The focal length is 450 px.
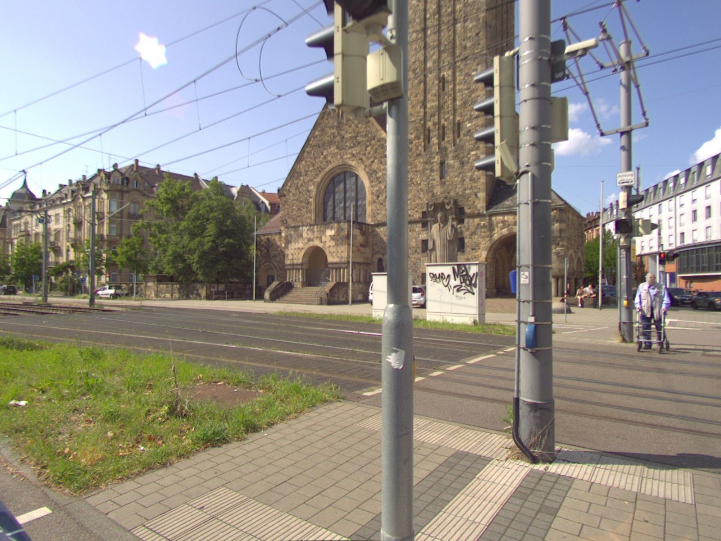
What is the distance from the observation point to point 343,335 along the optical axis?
1292 cm

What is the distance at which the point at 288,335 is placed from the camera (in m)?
12.9

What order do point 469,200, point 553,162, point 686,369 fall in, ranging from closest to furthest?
point 553,162, point 686,369, point 469,200

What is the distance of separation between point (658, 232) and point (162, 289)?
3086 inches

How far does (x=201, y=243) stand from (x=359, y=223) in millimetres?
16387

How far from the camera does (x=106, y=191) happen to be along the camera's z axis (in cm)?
6908

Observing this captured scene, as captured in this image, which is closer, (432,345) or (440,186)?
(432,345)

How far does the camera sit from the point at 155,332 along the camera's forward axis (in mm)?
13466

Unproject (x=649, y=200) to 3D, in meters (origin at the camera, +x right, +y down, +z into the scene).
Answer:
(50.98, -12.07, 82.50)

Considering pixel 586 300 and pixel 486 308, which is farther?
pixel 586 300

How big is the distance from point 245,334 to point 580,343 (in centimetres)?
875

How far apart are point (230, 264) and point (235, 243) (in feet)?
7.37

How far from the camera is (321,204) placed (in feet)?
146

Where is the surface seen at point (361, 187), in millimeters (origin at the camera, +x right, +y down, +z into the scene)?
(17, -7498, 41990)

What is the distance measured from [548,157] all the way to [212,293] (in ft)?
145

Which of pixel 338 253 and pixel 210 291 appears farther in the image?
pixel 210 291

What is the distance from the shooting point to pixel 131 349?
983 centimetres

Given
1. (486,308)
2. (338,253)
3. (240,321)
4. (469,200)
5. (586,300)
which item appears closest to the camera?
(486,308)

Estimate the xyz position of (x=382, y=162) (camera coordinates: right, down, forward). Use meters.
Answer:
(0.11, -0.51, 2.21)

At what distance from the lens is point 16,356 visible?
7080mm

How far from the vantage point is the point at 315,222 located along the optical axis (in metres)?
44.5

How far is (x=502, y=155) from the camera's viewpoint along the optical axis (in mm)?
4004

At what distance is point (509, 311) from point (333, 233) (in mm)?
16270
